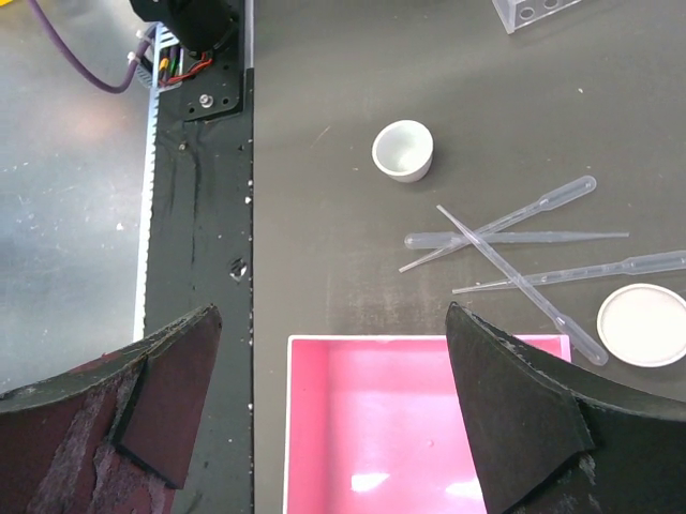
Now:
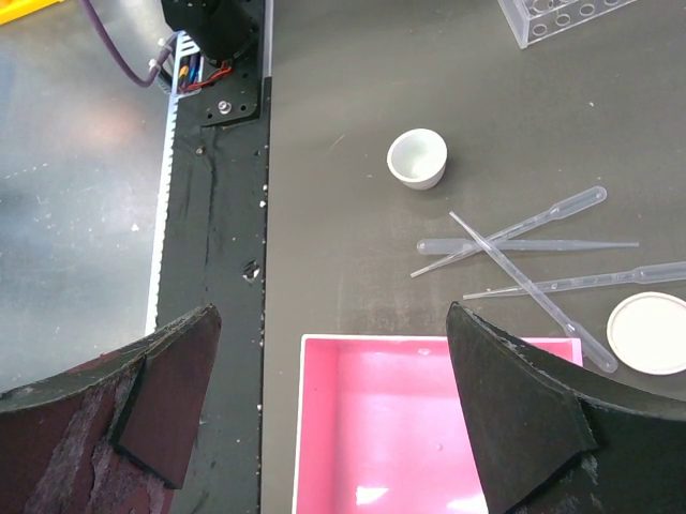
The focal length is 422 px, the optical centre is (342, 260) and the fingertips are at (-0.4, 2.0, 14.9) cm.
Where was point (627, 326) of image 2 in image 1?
[617, 318]
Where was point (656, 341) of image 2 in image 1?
[646, 333]
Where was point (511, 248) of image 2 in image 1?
[500, 241]
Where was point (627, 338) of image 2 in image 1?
[617, 331]
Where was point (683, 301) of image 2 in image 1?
[673, 292]
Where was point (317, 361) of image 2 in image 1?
[305, 361]
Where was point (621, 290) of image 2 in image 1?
[611, 282]
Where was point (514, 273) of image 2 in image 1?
[503, 267]
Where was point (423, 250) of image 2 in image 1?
[411, 244]
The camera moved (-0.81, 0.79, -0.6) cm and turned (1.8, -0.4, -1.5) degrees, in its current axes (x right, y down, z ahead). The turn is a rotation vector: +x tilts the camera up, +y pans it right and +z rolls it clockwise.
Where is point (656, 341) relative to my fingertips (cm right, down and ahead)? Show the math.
Match in image 1: (646, 333)
Lens distortion: small
Corrected for the turn = (646, 333) rotated by (-1.8, 0.4, 1.5) degrees = (650, 355)
Parallax in y = 355 - 341 = 14 px
Pixels from centre = 355 - 260 = 95 px
Depth = (focal length × move down - pixels from centre × move ahead) / parallax = (422 × 0.79 - 95 × (-0.6)) / 14 = (333.38 - (-57)) / 14 = 390.38 / 14 = 27.9 cm
Right of the camera ≈ 21.1 cm
Down from the camera ≈ 5.4 cm
Offset = (right, down, depth) - fingertips = (21.1, 5.4, 27.9) - (-0.4, 2.0, 14.9) = (21.5, 3.4, 13.0) cm
Between the fingers? no
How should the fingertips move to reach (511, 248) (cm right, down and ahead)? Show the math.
Match in image 1: (500, 241)
Lens distortion: small
Corrected for the turn = (500, 241) rotated by (-1.8, 0.4, 1.5) degrees = (504, 258)
Parallax in y = 258 - 248 = 10 px
Pixels from centre = 258 - 260 = -2 px
Depth = (focal length × move down - pixels from centre × move ahead) / parallax = (422 × 0.79 - (-2) × (-0.6)) / 10 = (333.38 - 1.2) / 10 = 332.18 / 10 = 33.2 cm
Right of the camera = (x - centre x) × depth / focal length = (511 - 342) × 33.2 / 422 = 13.3 cm
Down from the camera = (y - centre y) × depth / focal length = (248 - 260) × 33.2 / 422 = -0.9 cm
Offset = (right, down, depth) - fingertips = (13.3, -0.9, 33.2) - (-0.4, 2.0, 14.9) = (13.7, -2.9, 18.3) cm
Between the fingers? no
